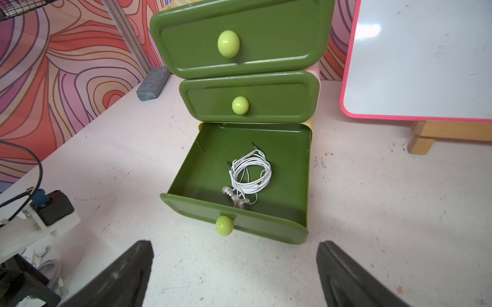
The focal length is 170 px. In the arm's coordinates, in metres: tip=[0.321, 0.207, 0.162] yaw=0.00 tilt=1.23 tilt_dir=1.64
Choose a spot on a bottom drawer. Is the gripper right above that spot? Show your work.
Bottom drawer: at (274, 220)
Spot straight below the gripper: (262, 292)
Offset right in the image ~ 0.023 m
Offset up in the image ~ 0.054 m
Image right, in the arm's axes = (cos(yaw), sin(yaw)) = (cos(0.00), sin(0.00)) = (1.000, 0.000)
Image up, in the arm's axes = (-sin(yaw), cos(yaw)) = (0.000, 1.000)
Move = offset right * image right + offset up * image up = 0.023 * (1.000, 0.000) + 0.054 * (0.000, 1.000) = (0.023, 0.054) m
New position = tip + move = (0.321, 0.207) + (0.023, 0.054) = (0.344, 0.261) m
Distance to move = sqrt(0.023**2 + 0.054**2) = 0.059 m
Lined up (within 0.02 m)? 0.059 >= 0.02, so no
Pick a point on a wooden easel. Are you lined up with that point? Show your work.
Wooden easel: at (428, 130)
Spot straight below the gripper: (262, 292)
Offset right in the image ~ 0.251 m
Offset up in the image ~ 0.161 m
Image right, in the arm's axes = (cos(yaw), sin(yaw)) = (cos(0.00), sin(0.00)) = (1.000, 0.000)
Image up, in the arm's axes = (-sin(yaw), cos(yaw)) = (0.000, 1.000)
Move = offset right * image right + offset up * image up = 0.251 * (1.000, 0.000) + 0.161 * (0.000, 1.000) = (0.251, 0.161) m
New position = tip + move = (0.321, 0.207) + (0.251, 0.161) = (0.572, 0.368) m
Distance to move = sqrt(0.251**2 + 0.161**2) = 0.298 m
Lined up (within 0.02 m)? 0.298 >= 0.02, so no
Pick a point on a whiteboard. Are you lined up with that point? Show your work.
Whiteboard: at (419, 64)
Spot straight below the gripper: (262, 292)
Offset right in the image ~ 0.235 m
Offset up in the image ~ 0.208 m
Image right, in the arm's axes = (cos(yaw), sin(yaw)) = (cos(0.00), sin(0.00)) = (1.000, 0.000)
Image up, in the arm's axes = (-sin(yaw), cos(yaw)) = (0.000, 1.000)
Move = offset right * image right + offset up * image up = 0.235 * (1.000, 0.000) + 0.208 * (0.000, 1.000) = (0.235, 0.208) m
New position = tip + move = (0.321, 0.207) + (0.235, 0.208) = (0.556, 0.415) m
Distance to move = sqrt(0.235**2 + 0.208**2) = 0.314 m
Lined up (within 0.02 m)? 0.314 >= 0.02, so no
